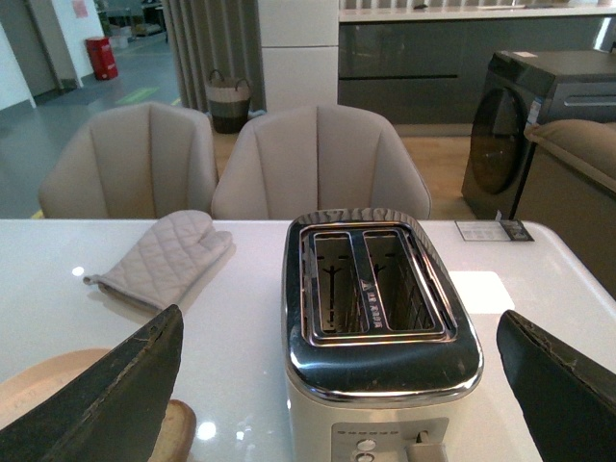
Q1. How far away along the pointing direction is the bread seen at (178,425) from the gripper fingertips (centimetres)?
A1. 15.2cm

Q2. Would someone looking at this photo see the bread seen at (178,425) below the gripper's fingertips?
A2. yes

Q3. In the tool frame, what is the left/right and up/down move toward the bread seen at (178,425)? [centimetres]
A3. left 13.5cm, down 27.7cm

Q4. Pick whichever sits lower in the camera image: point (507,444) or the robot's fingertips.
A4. point (507,444)

